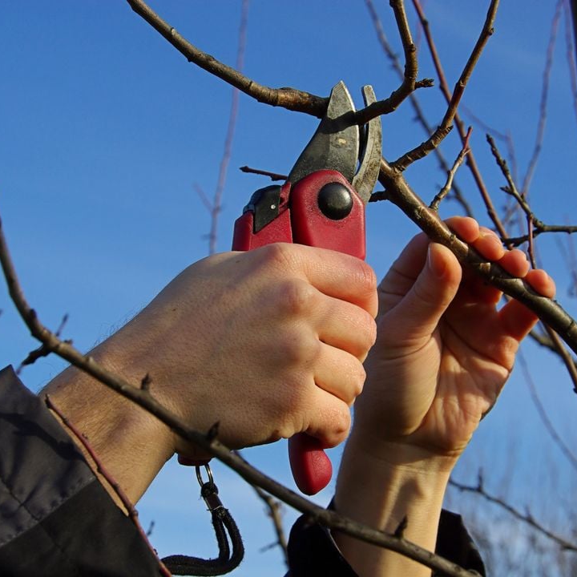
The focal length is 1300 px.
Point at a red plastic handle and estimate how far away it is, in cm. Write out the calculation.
Location: (310, 234)
Endpoints: (305, 177), (308, 493)
Span in the image = √((308 − 305)² + (493 − 177)²) = 316 px
Real span ≈ 15.3 cm
Distance from the camera = focal length × real span / span in the image = 1300 × 15.3 / 316 = 62.9 cm
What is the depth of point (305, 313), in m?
0.555
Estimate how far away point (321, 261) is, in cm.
57.4
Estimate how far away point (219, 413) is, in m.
0.538
